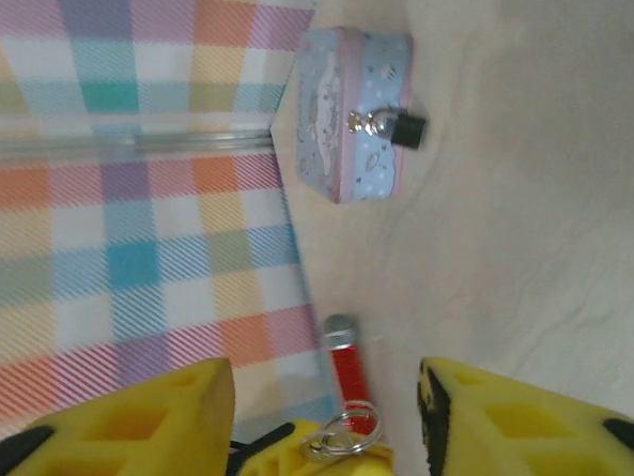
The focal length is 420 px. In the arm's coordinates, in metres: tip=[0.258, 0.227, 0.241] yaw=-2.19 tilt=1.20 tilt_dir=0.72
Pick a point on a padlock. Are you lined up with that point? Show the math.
Padlock: pixel (407, 129)
Spot straight below the gripper: right of the image
Gap right in the image ≈ -0.277 m
Gap up in the image ≈ 0.044 m
Image right, in the arm's axes = (cos(yaw), sin(yaw)) = (cos(-2.19), sin(-2.19)) = (-0.580, -0.814)
Image up, in the arm's axes = (-sin(yaw), cos(yaw)) = (0.814, -0.580)
Move = gap right * image right + gap up * image up = -0.277 * (-0.580, -0.814) + 0.044 * (0.814, -0.580) = (0.196, 0.200) m
New position = tip + move = (0.258, 0.227) + (0.196, 0.200) = (0.454, 0.427) m
Length of the move = sqrt(0.196^2 + 0.200^2) = 0.280 m
Lined up (within 0.02 m)? 0.280 >= 0.02, so no
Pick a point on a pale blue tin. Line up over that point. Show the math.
Pale blue tin: pixel (350, 107)
Spot straight below the gripper: right of the image
Gap right in the image ≈ -0.305 m
Gap up in the image ≈ 0.066 m
Image right, in the arm's axes = (cos(yaw), sin(yaw)) = (cos(-2.19), sin(-2.19)) = (-0.580, -0.814)
Image up, in the arm's axes = (-sin(yaw), cos(yaw)) = (0.814, -0.580)
Move = gap right * image right + gap up * image up = -0.305 * (-0.580, -0.814) + 0.066 * (0.814, -0.580) = (0.231, 0.210) m
New position = tip + move = (0.258, 0.227) + (0.231, 0.210) = (0.489, 0.437) m
Length of the move = sqrt(0.231^2 + 0.210^2) = 0.312 m
Lined up before the move (within 0.02 m)? 0.312 >= 0.02, so no
